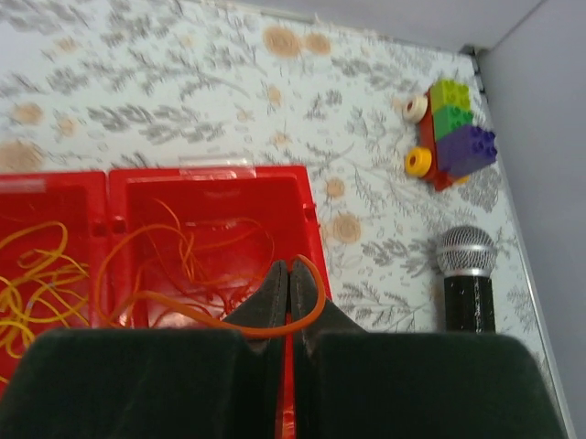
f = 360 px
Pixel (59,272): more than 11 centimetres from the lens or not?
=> Yep.
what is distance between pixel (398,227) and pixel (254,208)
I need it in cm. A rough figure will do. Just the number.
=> 15
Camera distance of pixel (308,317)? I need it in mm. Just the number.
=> 87
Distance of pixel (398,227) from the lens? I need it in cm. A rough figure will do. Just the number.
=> 34
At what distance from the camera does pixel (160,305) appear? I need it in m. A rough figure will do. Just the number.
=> 0.25
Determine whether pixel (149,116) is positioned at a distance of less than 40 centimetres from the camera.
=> Yep.
